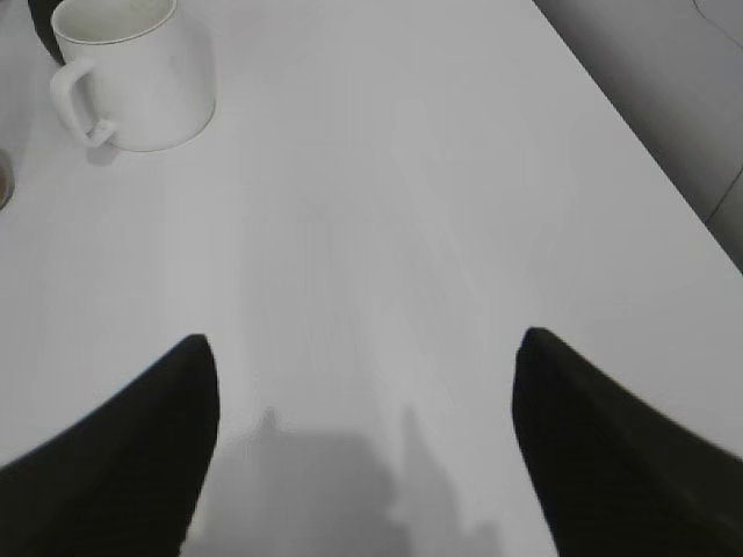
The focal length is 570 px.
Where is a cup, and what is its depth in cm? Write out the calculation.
Pixel: (137, 66)
Edges: (55, 75), (210, 75)
Span in the image = 210 - 55 = 155 px
Physical span ~ 10.3 cm
Distance from the camera = focal length * physical span / span in the image = 570 * 10.3 / 155 = 37.9 cm
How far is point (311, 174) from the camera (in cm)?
39.1
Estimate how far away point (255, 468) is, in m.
0.276
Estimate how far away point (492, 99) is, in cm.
43.5
